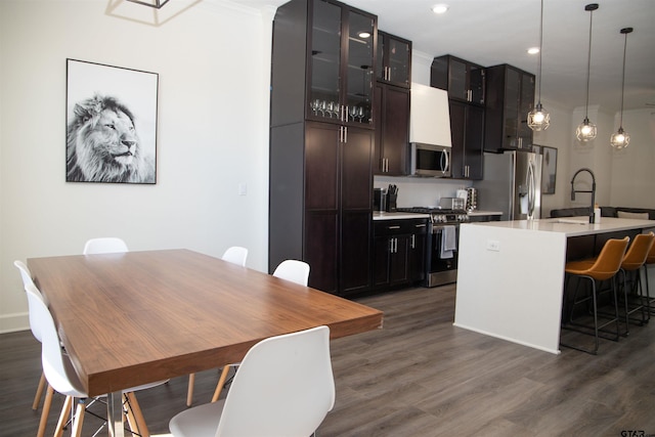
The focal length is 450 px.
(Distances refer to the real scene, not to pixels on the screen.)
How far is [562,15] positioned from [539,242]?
2.46m

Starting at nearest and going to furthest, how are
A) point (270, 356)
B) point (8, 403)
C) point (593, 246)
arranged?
point (270, 356) → point (8, 403) → point (593, 246)

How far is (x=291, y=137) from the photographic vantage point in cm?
416

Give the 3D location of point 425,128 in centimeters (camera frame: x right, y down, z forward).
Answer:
(115, -106, 524)

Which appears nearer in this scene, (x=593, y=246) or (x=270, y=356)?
(x=270, y=356)

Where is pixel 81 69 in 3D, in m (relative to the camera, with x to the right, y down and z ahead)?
(-1.87, -1.14, 3.39)

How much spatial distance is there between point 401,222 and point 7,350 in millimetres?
3613

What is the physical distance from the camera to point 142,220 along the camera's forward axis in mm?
3766

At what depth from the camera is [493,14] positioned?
4328 mm

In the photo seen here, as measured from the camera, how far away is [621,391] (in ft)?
8.43

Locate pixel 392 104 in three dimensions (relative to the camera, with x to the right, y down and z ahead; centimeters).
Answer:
(72, -126, 495)

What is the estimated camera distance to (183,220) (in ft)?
13.1

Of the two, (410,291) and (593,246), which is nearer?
(593,246)

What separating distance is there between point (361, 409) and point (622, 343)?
2401 millimetres

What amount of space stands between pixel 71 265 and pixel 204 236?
1845 millimetres

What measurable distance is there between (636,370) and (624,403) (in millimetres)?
601

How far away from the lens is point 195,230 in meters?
4.06

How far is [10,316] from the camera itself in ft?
10.8

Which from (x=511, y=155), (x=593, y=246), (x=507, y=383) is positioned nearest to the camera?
(x=507, y=383)

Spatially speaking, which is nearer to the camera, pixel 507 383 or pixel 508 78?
pixel 507 383

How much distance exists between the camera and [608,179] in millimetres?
9094

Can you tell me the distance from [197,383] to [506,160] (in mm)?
4901

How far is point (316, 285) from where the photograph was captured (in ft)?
13.9
